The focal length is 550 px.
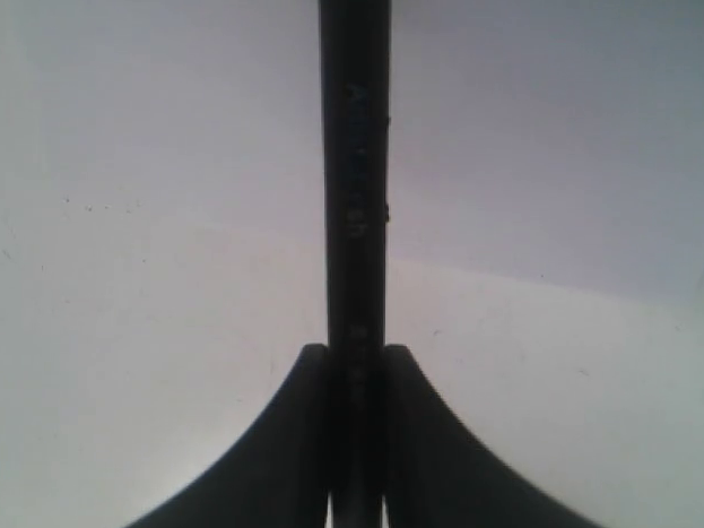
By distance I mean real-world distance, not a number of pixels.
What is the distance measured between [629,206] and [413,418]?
0.108m

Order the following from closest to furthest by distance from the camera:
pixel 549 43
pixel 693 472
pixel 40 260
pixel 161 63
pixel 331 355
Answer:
pixel 331 355, pixel 549 43, pixel 161 63, pixel 693 472, pixel 40 260

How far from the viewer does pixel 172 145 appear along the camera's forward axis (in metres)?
0.182

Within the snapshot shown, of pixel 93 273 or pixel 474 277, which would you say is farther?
pixel 93 273

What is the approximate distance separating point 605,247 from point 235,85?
0.120 m

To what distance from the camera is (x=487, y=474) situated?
7.1 cm

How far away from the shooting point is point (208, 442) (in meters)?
0.247

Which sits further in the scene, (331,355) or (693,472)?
(693,472)

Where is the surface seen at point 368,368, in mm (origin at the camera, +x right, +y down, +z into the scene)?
(3, 18, 99)

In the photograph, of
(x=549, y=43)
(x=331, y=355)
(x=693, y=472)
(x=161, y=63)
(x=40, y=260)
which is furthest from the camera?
(x=40, y=260)

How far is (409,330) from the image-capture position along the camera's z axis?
0.194 metres

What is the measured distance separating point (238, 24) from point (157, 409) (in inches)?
6.50

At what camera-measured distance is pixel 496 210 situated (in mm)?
166

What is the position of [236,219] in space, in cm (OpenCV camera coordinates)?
(-3.9, -1.5, 18.9)

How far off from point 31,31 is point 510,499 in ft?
0.640

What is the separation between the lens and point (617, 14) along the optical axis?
13.6 cm

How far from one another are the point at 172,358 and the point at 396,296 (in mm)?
100

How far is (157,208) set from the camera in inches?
7.67

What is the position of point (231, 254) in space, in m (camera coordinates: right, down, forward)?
(-0.043, -0.003, 0.197)

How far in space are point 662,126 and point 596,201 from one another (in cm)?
2.5

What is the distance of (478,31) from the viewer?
0.145 meters

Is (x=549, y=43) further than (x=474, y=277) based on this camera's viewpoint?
No

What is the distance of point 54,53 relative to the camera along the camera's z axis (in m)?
0.179
